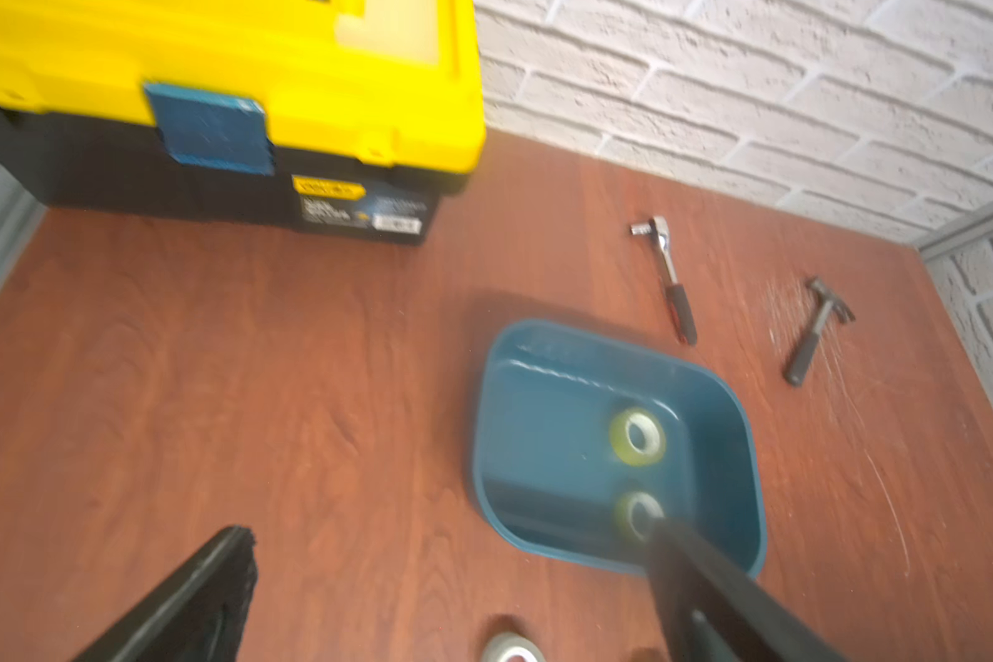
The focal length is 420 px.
(1) You're looking through the wrist camera. How would you move to aim straight at the toolbox @ (233, 66)?
Solution: Left: 5in / up: 4in
(2) What is the remaining forward travel for the fingers to reach the toolbox @ (233, 66)?
Solution: Around 9in
